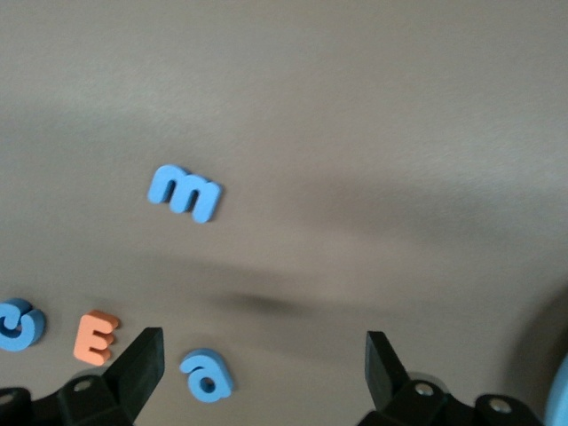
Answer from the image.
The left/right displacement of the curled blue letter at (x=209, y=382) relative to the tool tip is 4.0 centimeters to the left.
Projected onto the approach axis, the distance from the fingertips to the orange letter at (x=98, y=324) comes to 4.5 centimeters.
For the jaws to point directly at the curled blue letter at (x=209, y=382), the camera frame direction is down.
